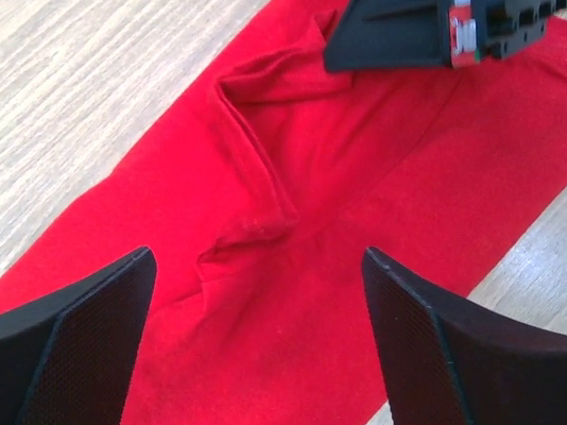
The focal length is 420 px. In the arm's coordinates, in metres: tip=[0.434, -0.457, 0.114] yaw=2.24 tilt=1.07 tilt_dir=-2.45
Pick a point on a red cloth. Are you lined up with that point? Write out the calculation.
Red cloth: at (284, 166)
Going straight down, the gripper lands at: (268, 265)
Error right in the image ≈ 0.009 m
Error up in the image ≈ 0.054 m
Image right, in the arm's axes = (cos(yaw), sin(yaw)) = (cos(2.24), sin(2.24)) = (-0.620, 0.784)
Image up, in the arm's axes = (-sin(yaw), cos(yaw)) = (-0.784, -0.620)
Move = error right × image right + error up × image up = 0.009 × (-0.620, 0.784) + 0.054 × (-0.784, -0.620) = (-0.048, -0.026) m
Target = tip + move = (0.434, -0.457) + (-0.048, -0.026) = (0.386, -0.483) m
Distance to move = √((-0.048)² + (-0.026)²) = 0.055 m
Lined up (within 0.02 m)? 0.055 ≥ 0.02, so no
